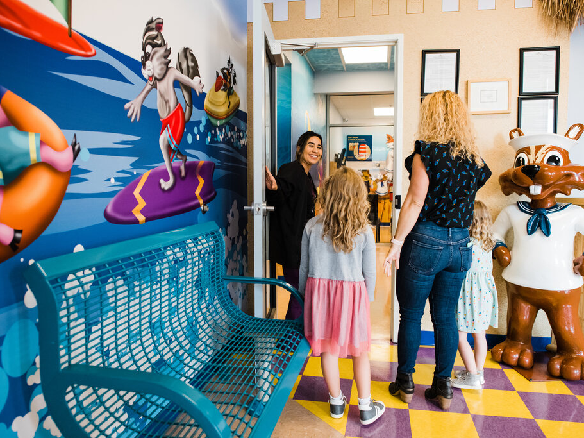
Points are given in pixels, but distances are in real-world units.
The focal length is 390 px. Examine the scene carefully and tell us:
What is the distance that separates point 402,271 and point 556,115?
169cm

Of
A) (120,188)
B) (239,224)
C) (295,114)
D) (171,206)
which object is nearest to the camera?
(120,188)

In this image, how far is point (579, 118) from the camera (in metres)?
2.55

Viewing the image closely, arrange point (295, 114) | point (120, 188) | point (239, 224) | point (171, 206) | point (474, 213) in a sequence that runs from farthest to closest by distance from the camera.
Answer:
point (295, 114), point (239, 224), point (474, 213), point (171, 206), point (120, 188)

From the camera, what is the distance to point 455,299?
1.92m

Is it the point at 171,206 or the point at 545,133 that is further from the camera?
the point at 545,133

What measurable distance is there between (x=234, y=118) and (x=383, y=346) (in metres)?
1.88

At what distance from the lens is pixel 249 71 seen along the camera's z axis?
306 centimetres

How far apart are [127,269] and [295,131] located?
3208mm

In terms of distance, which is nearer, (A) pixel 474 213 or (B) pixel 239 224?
(A) pixel 474 213

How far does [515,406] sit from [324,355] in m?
1.06

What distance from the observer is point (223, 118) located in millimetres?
2359

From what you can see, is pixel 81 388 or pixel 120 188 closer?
pixel 81 388

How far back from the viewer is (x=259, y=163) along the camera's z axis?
6.33ft

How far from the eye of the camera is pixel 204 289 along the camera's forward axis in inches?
68.9

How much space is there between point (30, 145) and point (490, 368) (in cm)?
260

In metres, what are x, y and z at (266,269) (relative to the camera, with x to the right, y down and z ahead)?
(-0.14, 0.28, 2.14)

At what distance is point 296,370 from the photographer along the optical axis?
1.54 meters

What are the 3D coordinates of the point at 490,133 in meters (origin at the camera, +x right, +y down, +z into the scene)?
(1.38, -0.59, 2.66)

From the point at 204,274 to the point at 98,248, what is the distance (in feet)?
2.06

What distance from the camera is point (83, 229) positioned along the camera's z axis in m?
1.21

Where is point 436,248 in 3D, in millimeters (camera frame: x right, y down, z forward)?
(686, 140, 1818)

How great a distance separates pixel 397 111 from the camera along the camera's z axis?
270cm
